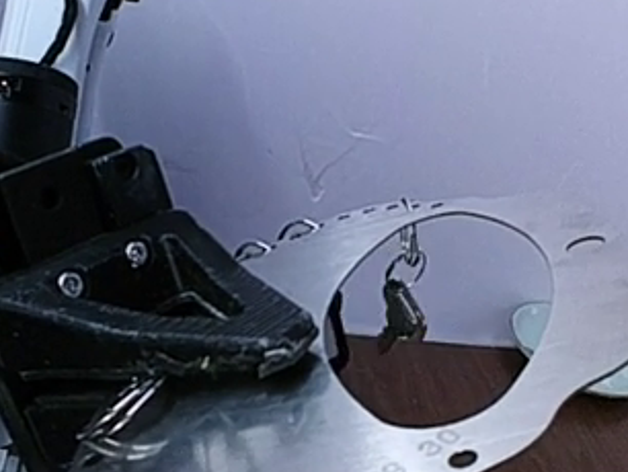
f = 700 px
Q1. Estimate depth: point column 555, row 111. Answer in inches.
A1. 31.3 inches

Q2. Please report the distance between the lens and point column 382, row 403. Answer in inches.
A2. 27.0 inches

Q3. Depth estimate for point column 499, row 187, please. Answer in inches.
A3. 32.6 inches

